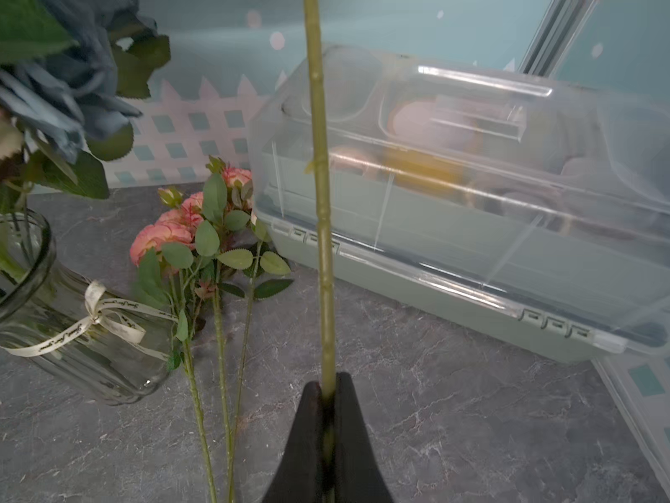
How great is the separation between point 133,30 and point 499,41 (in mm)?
502

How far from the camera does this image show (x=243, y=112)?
1.540 feet

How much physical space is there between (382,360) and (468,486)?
0.445 ft

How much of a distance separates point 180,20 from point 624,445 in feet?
2.334

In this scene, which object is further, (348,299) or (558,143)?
(348,299)

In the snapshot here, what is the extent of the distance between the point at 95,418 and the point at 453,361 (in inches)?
16.78

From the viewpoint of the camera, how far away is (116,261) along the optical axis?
1.396 ft

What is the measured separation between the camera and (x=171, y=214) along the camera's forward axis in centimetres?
40.4

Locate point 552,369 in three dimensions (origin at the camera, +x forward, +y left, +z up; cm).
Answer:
(35.9, -26.3, -13.4)

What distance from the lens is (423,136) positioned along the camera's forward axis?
255mm

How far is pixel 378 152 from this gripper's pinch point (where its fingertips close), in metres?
0.201

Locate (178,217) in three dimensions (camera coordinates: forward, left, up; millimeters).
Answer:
(405, 233, 47)

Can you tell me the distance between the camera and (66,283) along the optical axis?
21.5 centimetres

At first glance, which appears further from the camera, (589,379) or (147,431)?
(589,379)

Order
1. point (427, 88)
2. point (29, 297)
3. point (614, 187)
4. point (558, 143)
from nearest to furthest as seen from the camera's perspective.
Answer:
point (29, 297)
point (614, 187)
point (558, 143)
point (427, 88)

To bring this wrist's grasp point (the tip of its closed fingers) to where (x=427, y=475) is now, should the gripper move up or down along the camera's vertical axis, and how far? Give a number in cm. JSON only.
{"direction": "down", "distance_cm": 16.6}

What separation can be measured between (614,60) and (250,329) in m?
0.560

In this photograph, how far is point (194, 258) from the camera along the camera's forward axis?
38.1cm

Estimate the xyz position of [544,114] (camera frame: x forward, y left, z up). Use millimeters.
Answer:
(274, -199, 122)

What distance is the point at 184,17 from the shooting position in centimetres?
35.9

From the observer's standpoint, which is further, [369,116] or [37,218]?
[369,116]

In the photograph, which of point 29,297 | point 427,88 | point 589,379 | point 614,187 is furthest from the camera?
point 589,379

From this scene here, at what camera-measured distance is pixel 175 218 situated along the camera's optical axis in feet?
1.312

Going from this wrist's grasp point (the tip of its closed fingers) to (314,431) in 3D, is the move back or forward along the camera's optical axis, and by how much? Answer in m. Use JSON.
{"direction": "back", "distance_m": 0.025}

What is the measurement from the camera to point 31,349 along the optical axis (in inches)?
8.03

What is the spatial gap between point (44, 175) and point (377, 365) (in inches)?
13.60

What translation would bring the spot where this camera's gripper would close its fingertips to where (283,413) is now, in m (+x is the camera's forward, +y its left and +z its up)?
(0.226, 0.056, -0.124)
